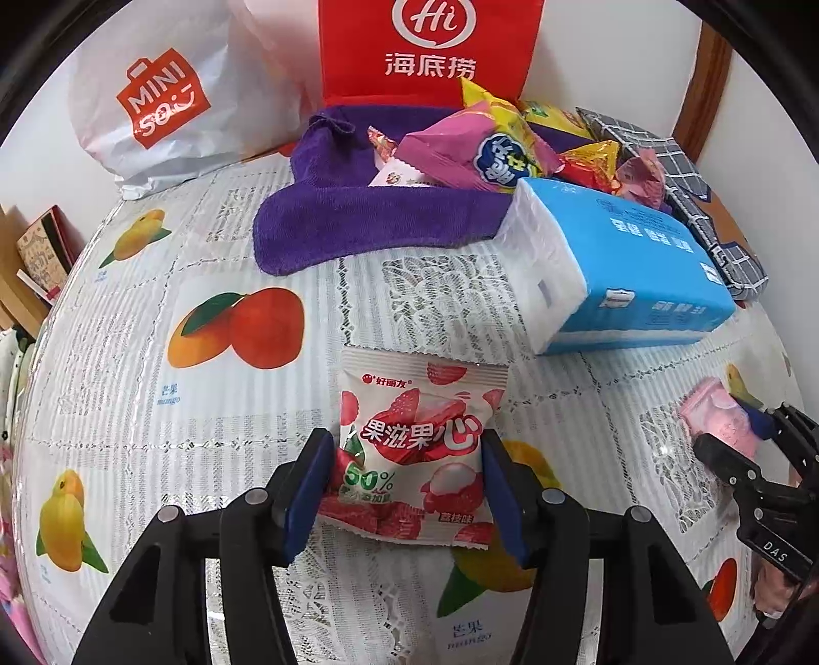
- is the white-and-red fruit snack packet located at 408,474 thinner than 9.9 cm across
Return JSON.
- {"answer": true}
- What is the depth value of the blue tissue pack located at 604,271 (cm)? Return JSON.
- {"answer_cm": 10.8}
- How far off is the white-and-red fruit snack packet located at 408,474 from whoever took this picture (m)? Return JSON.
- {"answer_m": 0.100}
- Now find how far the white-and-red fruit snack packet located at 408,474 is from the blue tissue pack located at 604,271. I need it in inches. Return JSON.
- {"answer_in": 4.4}
